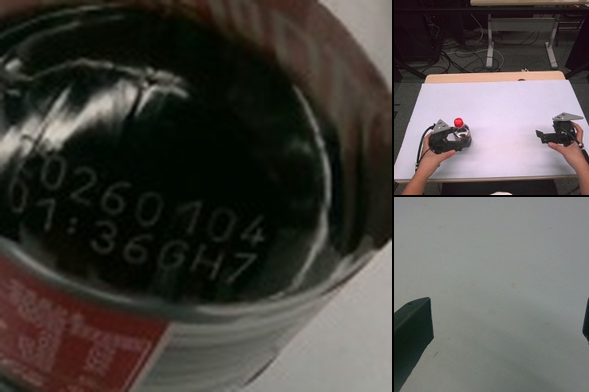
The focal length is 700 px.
Query: Estimate the distance between the camera and the spot at pixel [120, 236].
(1) 34.0 centimeters
(2) 16.0 centimeters
(3) 7.6 centimeters
Result: 3
Query: What is the distance between the camera and the spot at pixel [255, 296]?
(1) 18.5 centimeters
(2) 13.1 centimeters
(3) 9.2 centimeters
Result: 3
Query: How far off is the spot at pixel [82, 313] from whoever took this picture?
(1) 8.9 centimeters
(2) 5.3 centimeters
(3) 15.0 centimeters
(4) 3.1 centimeters
Result: 1
Query: Compared with the spot at pixel [319, 390], is the spot at pixel [82, 203] farther from the camera?
(1) Yes
(2) No
Result: 2
Query: How much distance separates the camera from the spot at pixel [171, 220]?
(1) 7.9 centimeters
(2) 17.1 centimeters
Result: 1
Query: How far into the scene is the spot at pixel [56, 322], counting from the camera?
(1) 71.2 centimeters
(2) 9.1 centimeters
(3) 18.1 centimeters
(4) 35.9 centimeters
Result: 2
Query: Estimate the distance that separates the spot at pixel [319, 390] and the spot at pixel [120, 236].
(1) 23.1 centimeters
(2) 6.0 centimeters
(3) 3.1 centimeters
(4) 11.8 centimeters
Result: 4
